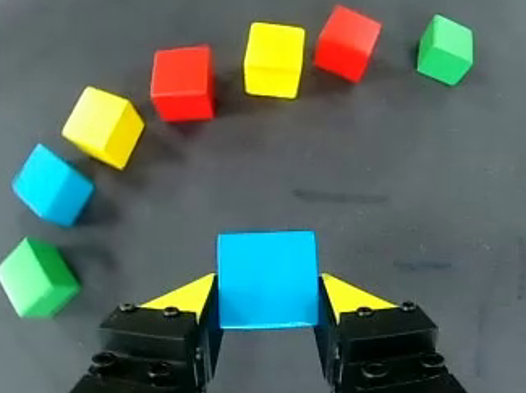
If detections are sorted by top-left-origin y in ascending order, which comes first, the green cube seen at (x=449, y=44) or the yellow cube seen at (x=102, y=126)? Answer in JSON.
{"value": "the green cube"}
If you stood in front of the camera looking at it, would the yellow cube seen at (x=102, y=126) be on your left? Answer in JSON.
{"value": "no"}
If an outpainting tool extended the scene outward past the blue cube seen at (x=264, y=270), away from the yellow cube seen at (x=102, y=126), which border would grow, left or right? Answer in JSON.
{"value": "right"}
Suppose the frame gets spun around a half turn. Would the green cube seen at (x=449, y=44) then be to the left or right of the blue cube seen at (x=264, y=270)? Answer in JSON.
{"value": "left"}
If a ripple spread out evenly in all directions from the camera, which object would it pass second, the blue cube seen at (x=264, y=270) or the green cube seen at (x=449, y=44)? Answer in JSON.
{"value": "the green cube"}
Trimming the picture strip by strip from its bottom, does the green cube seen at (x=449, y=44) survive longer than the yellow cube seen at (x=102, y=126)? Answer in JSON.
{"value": "yes"}
